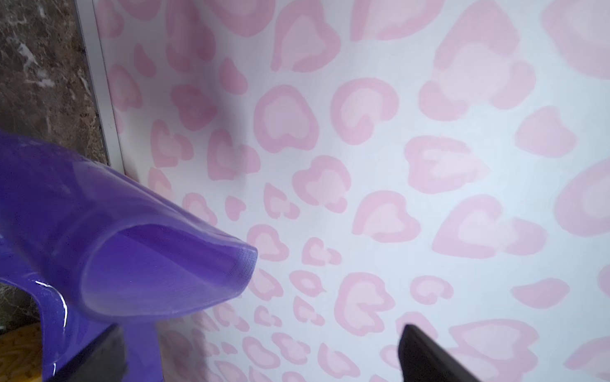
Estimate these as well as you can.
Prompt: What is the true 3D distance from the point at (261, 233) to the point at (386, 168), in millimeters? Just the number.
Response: 176

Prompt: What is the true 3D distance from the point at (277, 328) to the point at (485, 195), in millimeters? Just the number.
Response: 332

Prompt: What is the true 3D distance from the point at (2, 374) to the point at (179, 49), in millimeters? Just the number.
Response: 358

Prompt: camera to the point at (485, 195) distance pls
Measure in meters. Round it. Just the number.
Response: 0.26

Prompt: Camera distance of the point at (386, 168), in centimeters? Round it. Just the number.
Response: 28

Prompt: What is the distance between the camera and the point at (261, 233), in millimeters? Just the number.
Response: 365

